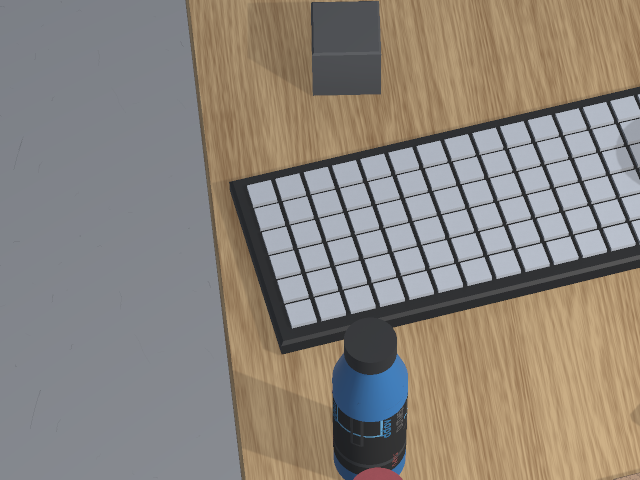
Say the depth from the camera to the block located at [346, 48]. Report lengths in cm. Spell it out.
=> One hundred sixty-three centimetres
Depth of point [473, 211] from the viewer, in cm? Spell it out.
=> One hundred fifty-nine centimetres
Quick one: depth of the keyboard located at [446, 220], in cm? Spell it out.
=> One hundred fifty-eight centimetres
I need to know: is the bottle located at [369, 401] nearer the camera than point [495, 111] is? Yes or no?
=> Yes
